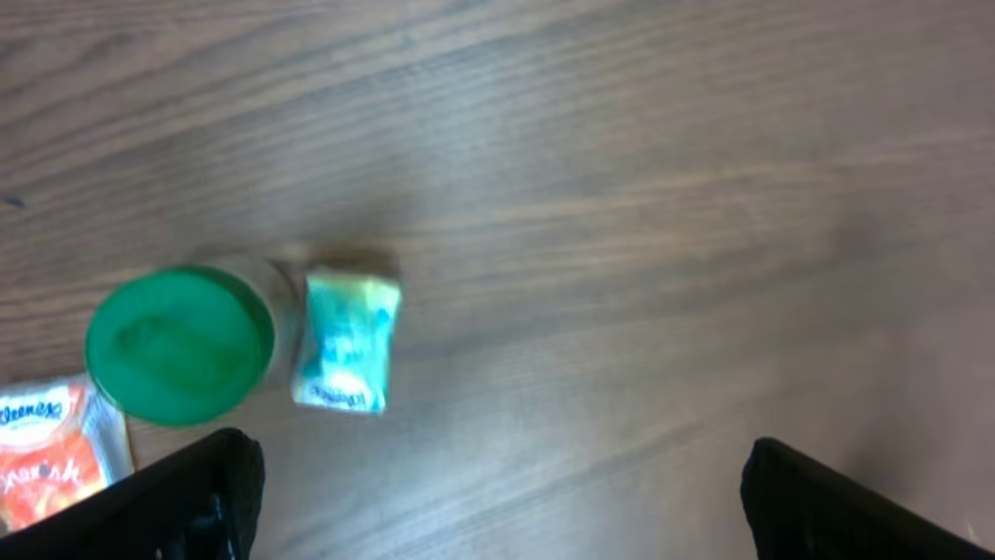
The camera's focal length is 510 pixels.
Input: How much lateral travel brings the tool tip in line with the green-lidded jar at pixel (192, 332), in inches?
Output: Approximately 4.9 in to the left.
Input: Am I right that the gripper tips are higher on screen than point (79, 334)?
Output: No.
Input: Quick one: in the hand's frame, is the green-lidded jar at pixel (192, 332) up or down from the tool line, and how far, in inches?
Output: The gripper should go 1.4 in down.
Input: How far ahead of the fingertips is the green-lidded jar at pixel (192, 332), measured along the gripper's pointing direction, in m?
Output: It's 0.102 m.
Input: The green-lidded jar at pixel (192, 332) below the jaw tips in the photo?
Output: No.
